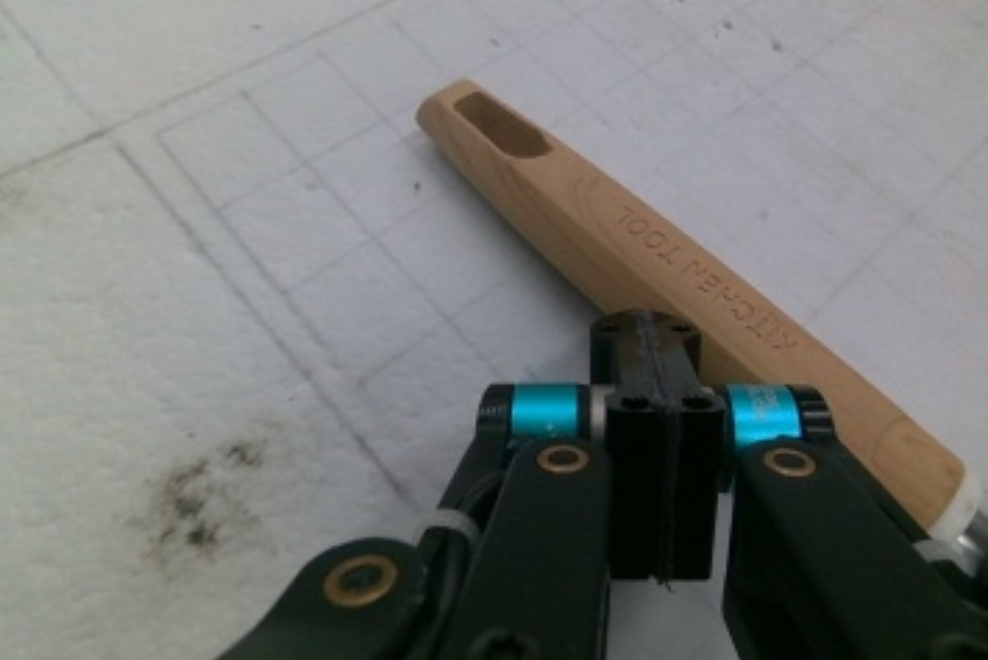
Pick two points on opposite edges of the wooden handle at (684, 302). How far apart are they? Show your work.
Physical span ~ 12.4 cm
Edges: (423, 103), (967, 519)
Span in pixels = sqrt((967 - 423)**2 + (519 - 103)**2) = 685 px
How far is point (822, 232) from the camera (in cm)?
13.7
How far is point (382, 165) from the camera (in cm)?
12.8
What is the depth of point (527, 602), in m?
0.050
